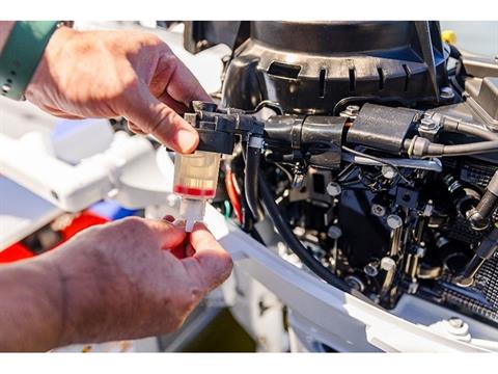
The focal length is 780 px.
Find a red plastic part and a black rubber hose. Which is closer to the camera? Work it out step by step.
Red plastic part: at (194, 191), depth ≈ 72.9 cm
Black rubber hose: at (298, 244), depth ≈ 83.4 cm
Compare the depths: 72.9 < 83.4
Answer: red plastic part
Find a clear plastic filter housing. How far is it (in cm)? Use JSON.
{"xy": [195, 183], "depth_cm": 73.1}
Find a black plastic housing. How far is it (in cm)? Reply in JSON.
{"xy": [328, 62], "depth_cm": 77.5}
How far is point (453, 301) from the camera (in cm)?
85.1
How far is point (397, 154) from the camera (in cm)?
71.1
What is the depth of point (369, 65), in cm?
76.8
